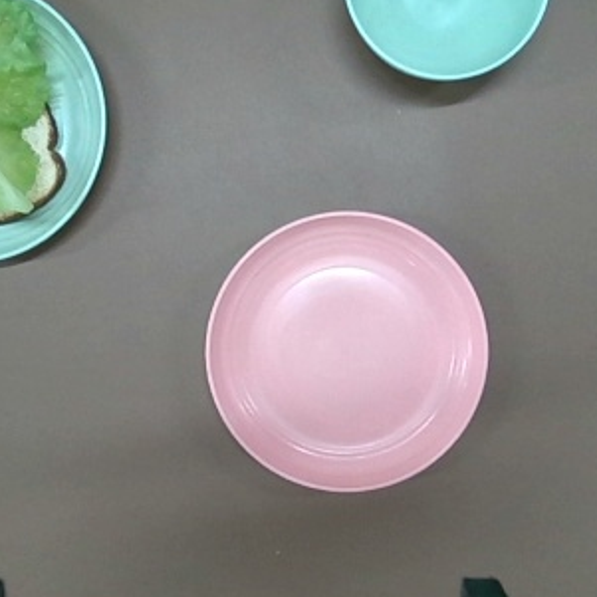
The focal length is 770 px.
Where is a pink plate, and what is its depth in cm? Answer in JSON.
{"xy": [346, 328], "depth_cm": 55.9}
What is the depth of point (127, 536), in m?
0.578
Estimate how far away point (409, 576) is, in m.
0.576
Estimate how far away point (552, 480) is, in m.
0.569
